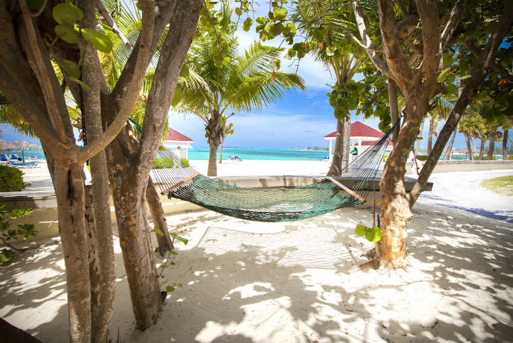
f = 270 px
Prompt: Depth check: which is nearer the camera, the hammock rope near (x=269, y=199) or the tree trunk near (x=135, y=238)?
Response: The tree trunk is closer.

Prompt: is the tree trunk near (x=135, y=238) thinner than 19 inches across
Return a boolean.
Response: true

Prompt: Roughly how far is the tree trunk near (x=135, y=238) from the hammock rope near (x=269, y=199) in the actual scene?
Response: About 160.7 centimetres apart.

